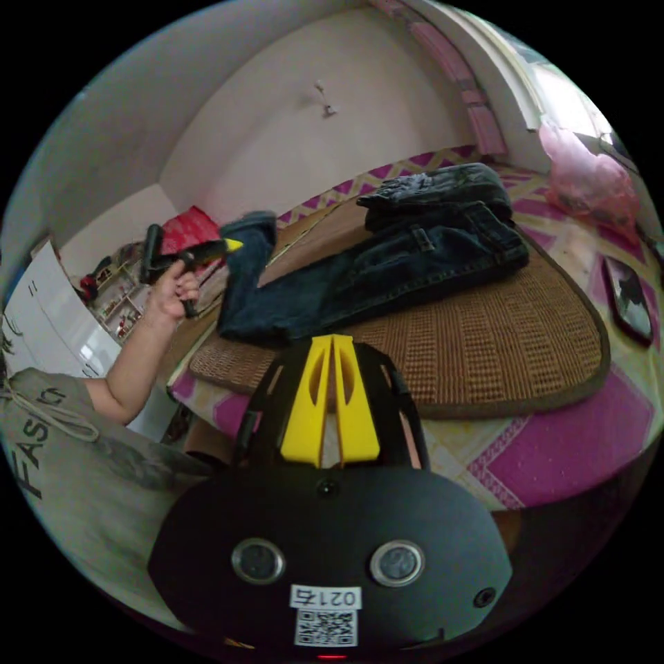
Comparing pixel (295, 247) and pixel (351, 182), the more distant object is pixel (351, 182).
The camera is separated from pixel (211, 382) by 49 cm.
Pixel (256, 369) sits 41 cm from the camera.
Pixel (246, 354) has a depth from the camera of 48 cm.
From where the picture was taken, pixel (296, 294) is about 55 cm away.
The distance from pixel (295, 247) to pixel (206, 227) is 251 cm.
